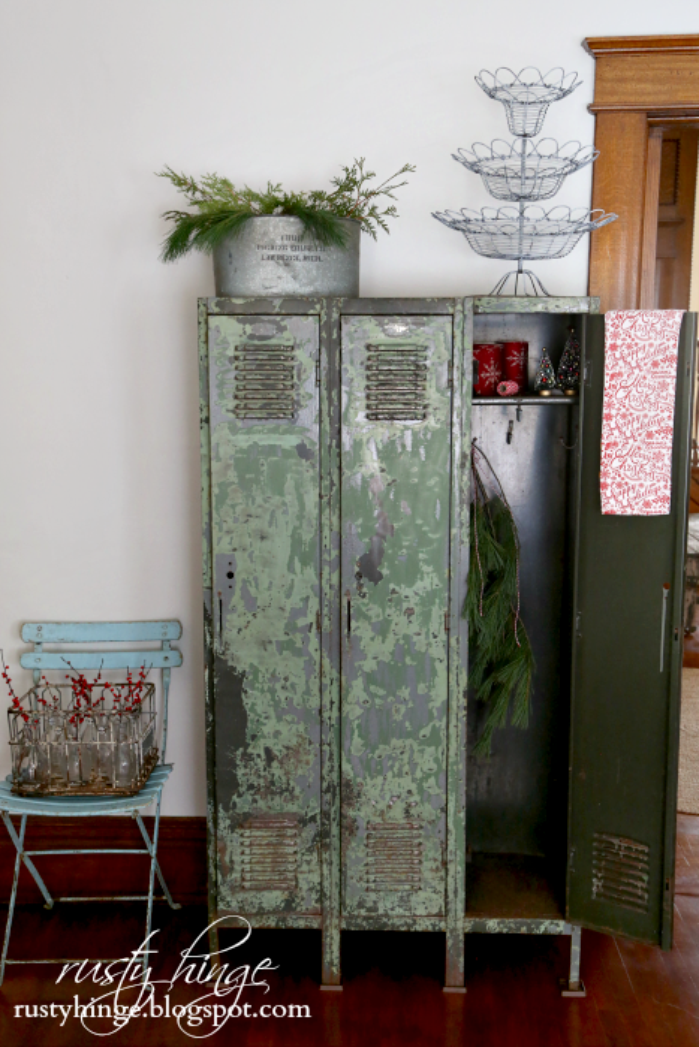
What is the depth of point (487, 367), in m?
2.859
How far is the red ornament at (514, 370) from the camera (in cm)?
286.5
